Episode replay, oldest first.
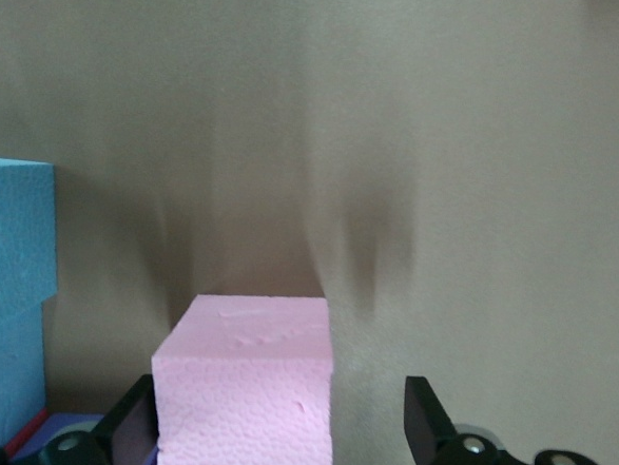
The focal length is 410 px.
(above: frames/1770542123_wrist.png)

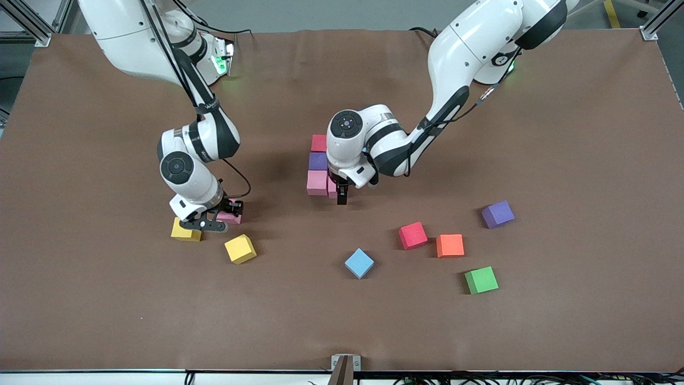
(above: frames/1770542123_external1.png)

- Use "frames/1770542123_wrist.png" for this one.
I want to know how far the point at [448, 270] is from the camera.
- 18.6 centimetres
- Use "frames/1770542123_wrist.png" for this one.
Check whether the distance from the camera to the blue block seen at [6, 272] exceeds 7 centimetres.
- yes
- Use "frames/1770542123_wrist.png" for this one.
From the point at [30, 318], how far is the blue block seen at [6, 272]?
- 3.8 centimetres
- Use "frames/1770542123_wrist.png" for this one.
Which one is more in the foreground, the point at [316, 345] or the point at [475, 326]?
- the point at [316, 345]
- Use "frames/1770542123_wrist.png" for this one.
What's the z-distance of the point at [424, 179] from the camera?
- 17.8 centimetres
